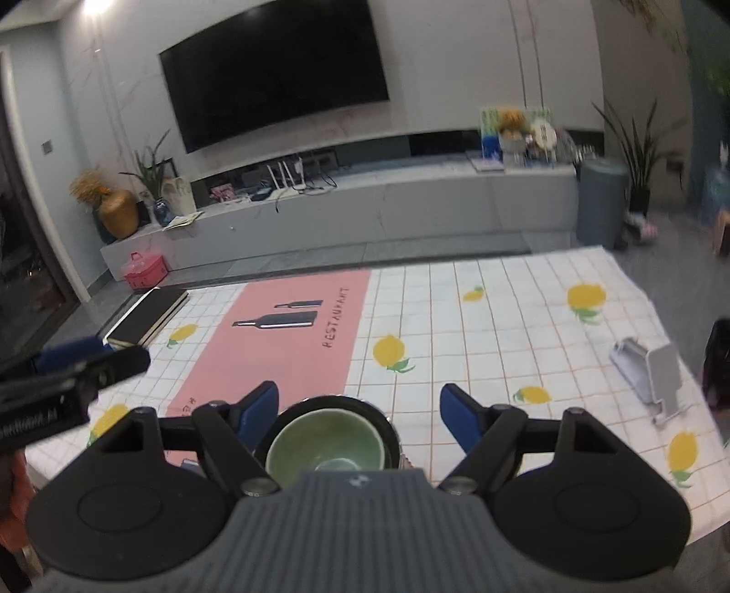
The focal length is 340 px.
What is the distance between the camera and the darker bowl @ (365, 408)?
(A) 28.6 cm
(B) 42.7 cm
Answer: A
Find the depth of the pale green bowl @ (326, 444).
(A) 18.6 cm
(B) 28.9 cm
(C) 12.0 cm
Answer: B
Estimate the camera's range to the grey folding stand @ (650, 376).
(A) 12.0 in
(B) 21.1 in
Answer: A
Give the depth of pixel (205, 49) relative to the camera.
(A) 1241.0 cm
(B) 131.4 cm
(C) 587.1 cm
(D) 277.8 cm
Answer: B
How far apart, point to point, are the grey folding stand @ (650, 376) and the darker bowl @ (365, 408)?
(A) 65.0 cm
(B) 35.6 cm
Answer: B
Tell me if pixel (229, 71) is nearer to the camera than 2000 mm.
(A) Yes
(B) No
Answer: A
